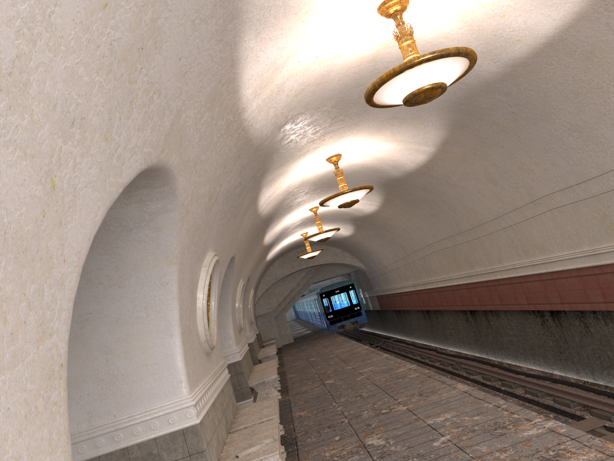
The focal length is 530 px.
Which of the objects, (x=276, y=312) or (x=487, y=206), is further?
(x=276, y=312)

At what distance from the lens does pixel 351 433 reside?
6614 millimetres

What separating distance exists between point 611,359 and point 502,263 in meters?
2.90

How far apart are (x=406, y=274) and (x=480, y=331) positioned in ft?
16.5

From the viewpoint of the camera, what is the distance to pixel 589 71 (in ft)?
18.4

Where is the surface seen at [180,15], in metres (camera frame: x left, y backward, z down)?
(0.64, -2.68, -1.08)

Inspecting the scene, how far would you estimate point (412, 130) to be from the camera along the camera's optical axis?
8500 millimetres

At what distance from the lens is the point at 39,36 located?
66.2 inches

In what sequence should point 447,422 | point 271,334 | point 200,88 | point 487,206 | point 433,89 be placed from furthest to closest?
point 271,334
point 487,206
point 447,422
point 433,89
point 200,88

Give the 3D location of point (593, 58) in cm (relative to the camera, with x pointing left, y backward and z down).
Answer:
(-291, -541, -175)

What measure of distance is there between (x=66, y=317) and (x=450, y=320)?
1425 centimetres

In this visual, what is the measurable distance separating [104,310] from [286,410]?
5.45 m

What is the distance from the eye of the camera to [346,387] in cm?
973

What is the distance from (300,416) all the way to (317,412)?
0.29 meters

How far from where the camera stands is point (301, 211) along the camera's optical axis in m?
14.0

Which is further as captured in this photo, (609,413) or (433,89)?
(609,413)

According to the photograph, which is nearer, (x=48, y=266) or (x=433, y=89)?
(x=48, y=266)

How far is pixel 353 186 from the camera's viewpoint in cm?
1246

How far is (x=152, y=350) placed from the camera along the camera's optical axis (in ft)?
15.7

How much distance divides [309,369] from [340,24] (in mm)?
10586

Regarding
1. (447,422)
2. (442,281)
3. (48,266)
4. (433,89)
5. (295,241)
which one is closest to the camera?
(48,266)

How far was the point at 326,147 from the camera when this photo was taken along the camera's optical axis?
342 inches

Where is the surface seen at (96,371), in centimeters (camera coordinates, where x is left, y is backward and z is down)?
(187, -474, 126)
